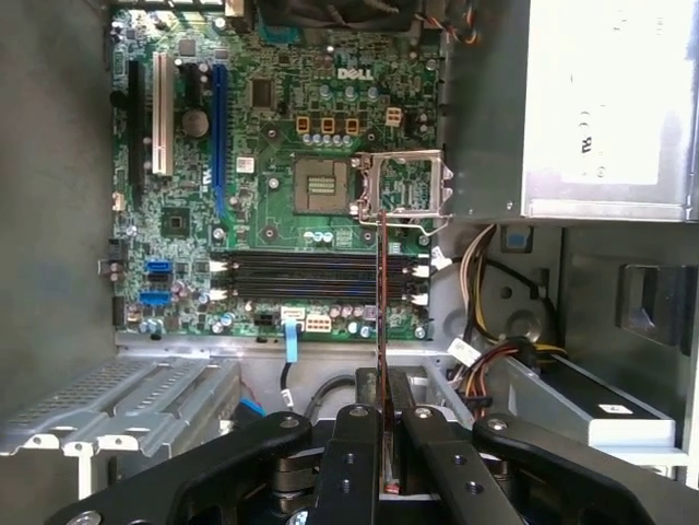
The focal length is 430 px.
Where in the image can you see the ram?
[380, 295]

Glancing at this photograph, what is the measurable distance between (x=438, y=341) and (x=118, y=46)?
13.05 inches

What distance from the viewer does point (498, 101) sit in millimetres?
220

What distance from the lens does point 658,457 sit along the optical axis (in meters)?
0.195

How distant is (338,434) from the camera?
108 millimetres

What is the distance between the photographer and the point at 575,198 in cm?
19.1

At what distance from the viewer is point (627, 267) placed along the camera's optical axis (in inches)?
7.68

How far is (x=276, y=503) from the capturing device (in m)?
0.109

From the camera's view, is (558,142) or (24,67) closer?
(558,142)

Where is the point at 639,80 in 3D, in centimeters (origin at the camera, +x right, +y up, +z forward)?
(12.7, 8.2, 18.8)

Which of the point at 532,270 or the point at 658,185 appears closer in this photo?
the point at 658,185

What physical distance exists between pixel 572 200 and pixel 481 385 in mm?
173

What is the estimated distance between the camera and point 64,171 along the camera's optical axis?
0.901 ft

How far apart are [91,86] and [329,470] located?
322 millimetres

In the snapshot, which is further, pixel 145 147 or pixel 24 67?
pixel 145 147

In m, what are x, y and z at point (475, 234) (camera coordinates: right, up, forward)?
(0.099, 0.026, 0.342)

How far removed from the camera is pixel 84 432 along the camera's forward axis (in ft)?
0.676

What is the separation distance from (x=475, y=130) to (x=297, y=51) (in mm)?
151
